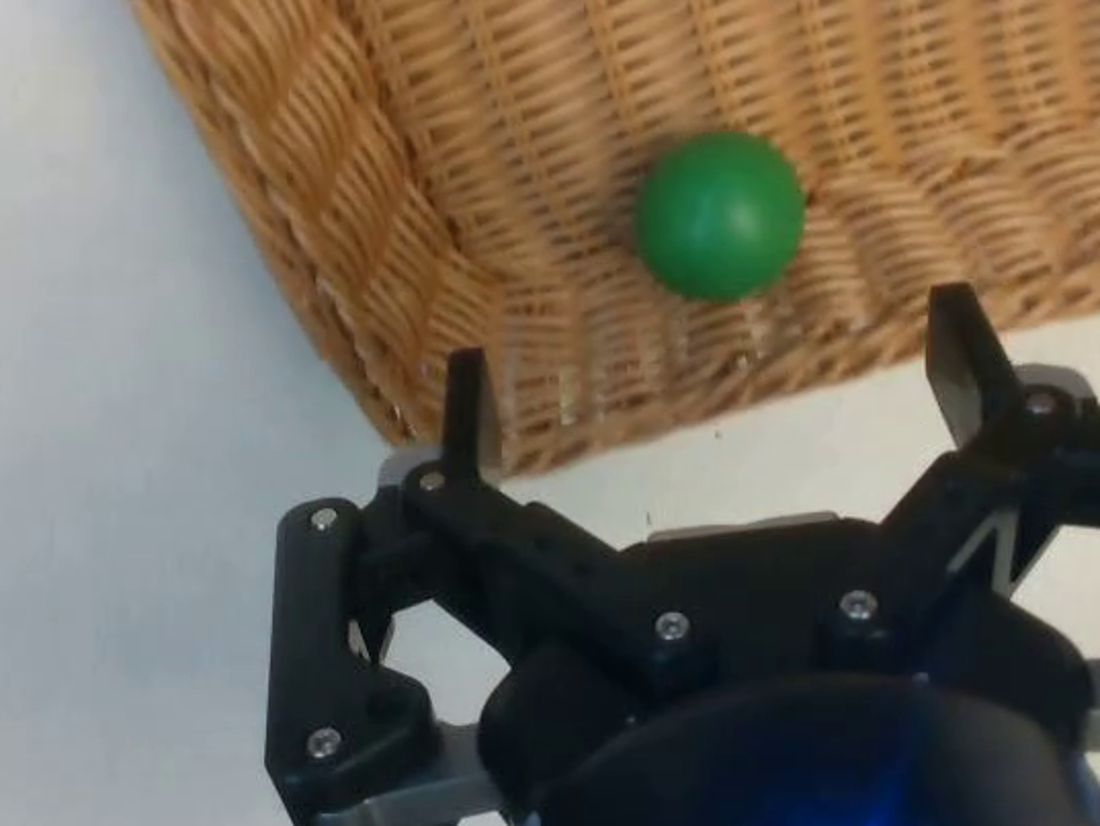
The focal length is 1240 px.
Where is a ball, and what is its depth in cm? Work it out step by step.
Position in the image: (722, 203)
Opposite edges: (636, 216), (804, 216)
Size in the image = 804 - 636 = 168 px
Physical size ≈ 4.3 cm
Distance = focal length · physical size / size in the image = 1240 · 4.3 / 168 = 31.7 cm
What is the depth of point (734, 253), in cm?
31.9
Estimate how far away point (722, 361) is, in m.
0.334
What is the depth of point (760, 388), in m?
0.330
